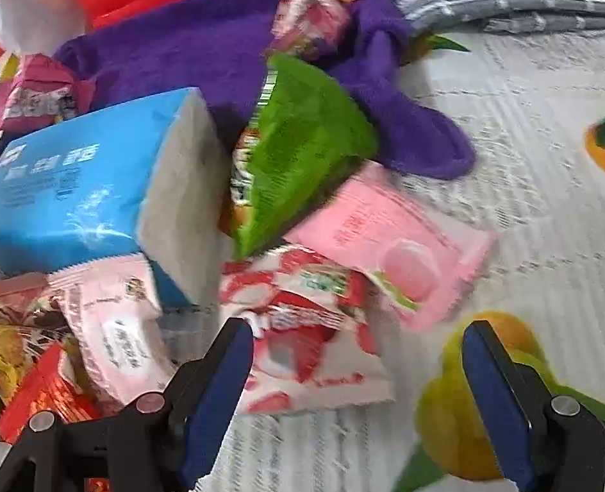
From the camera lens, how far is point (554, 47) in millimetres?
222

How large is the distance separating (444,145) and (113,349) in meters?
0.171

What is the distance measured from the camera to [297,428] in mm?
135

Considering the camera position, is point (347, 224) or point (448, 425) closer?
point (448, 425)

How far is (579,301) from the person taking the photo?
13.0 centimetres

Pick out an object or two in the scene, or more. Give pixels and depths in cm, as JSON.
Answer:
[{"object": "red-and-white strawberry-print packet", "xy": [312, 346], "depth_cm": 13.5}, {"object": "flat pink packet", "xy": [395, 256], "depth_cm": 14.7}, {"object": "green crinkled snack bag", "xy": [306, 154], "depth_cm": 15.8}]

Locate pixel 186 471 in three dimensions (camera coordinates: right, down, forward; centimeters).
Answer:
(-2.4, 4.4, 6.6)

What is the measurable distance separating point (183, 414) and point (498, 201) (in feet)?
0.514

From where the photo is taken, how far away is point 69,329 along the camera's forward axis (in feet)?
0.528

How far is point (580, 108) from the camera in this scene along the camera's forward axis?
0.183 meters

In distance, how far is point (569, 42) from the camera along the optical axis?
22.3 centimetres

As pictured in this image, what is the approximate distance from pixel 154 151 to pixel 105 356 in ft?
0.276

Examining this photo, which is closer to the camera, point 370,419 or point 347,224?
point 370,419

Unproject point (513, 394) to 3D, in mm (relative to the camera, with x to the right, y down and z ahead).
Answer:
(45, 34, 73)

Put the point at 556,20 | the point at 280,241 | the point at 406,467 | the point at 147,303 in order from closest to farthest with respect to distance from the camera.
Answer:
1. the point at 406,467
2. the point at 147,303
3. the point at 280,241
4. the point at 556,20

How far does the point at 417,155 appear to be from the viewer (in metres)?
0.178

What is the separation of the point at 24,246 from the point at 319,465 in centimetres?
15.7

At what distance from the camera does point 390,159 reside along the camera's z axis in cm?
18.5
